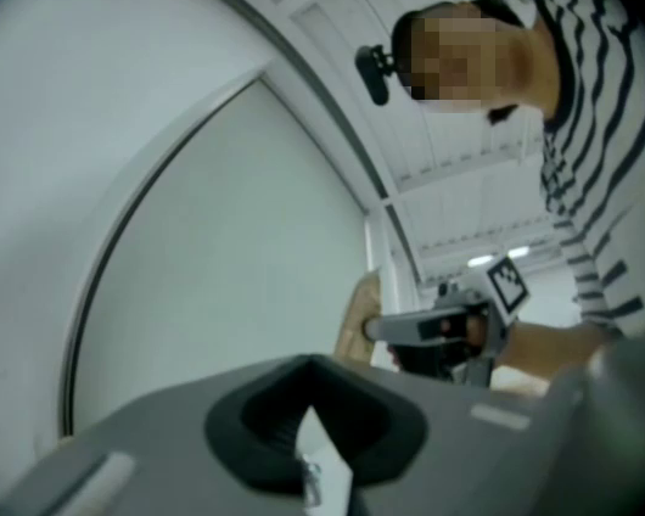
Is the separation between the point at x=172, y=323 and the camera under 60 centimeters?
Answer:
Yes.
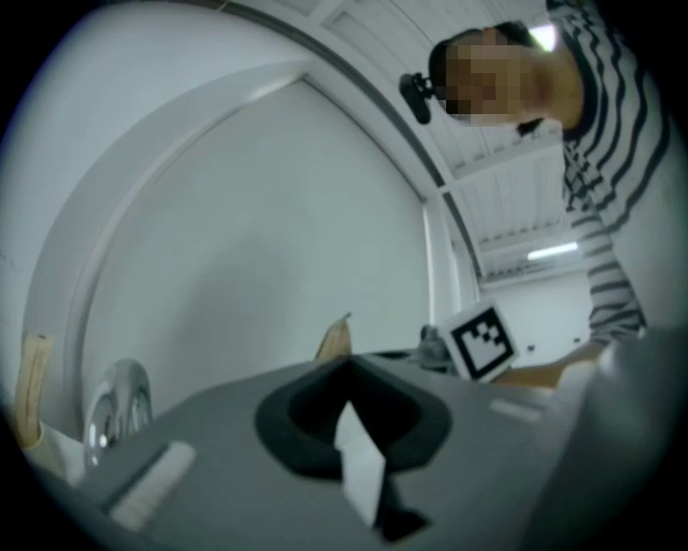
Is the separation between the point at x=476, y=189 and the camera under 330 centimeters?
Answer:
Yes.
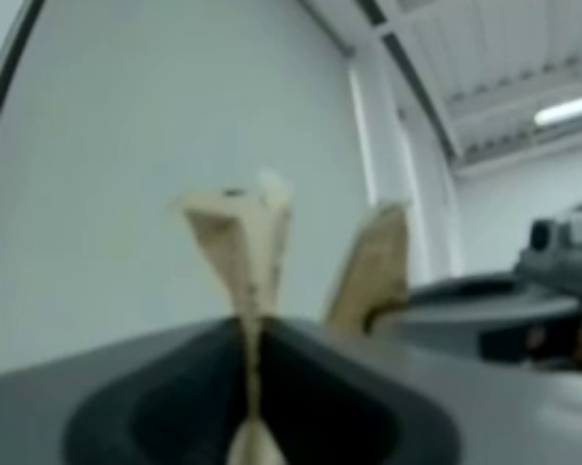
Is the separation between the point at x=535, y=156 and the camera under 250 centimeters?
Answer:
No.
